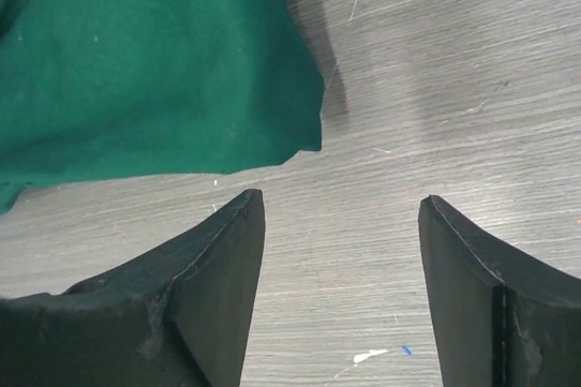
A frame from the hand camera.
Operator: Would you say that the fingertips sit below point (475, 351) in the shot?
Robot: No.
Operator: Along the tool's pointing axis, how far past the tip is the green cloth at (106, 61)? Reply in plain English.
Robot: About 13.4 cm.
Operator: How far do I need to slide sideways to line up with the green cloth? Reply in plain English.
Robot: 14.1 cm to the left.
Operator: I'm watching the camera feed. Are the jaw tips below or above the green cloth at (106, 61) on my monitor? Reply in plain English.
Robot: The jaw tips appear below the green cloth at (106, 61) in the picture.
